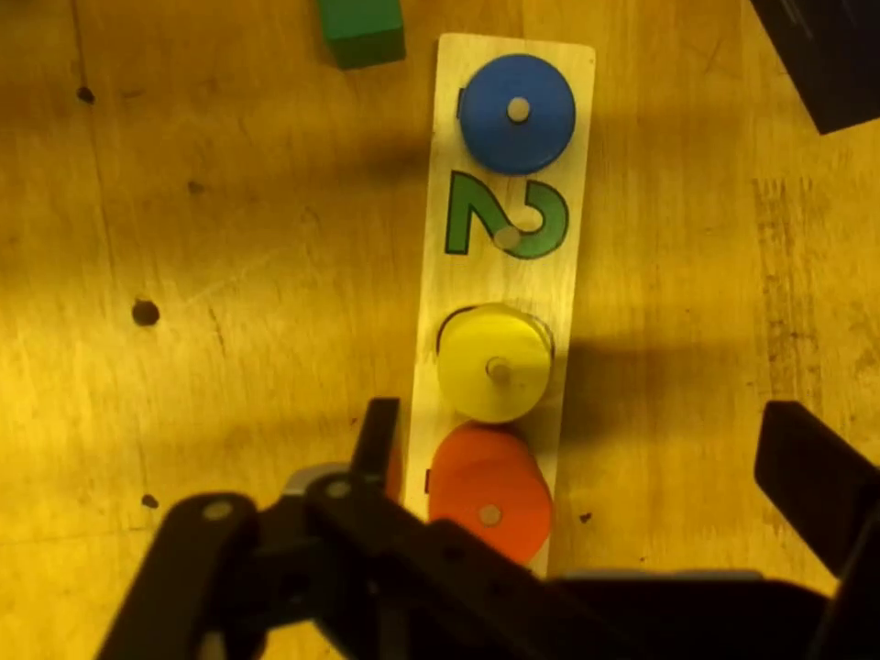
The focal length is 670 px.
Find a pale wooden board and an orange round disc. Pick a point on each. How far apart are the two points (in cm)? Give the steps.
Pale wooden board: pixel (473, 278), depth: about 23.8 cm
Orange round disc: pixel (489, 489), depth: about 20.2 cm
Gap across the image: about 6.7 cm
Depth gap = 23.8 - 20.2 = 3.6 cm
Straight-line distance = sqrt(gap across the image^2 + depth gap^2) = sqrt(6.7^2 + 3.6^2) = 7.6 cm
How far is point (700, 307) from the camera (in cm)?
24.6
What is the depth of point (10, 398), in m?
0.242
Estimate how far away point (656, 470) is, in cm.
25.4
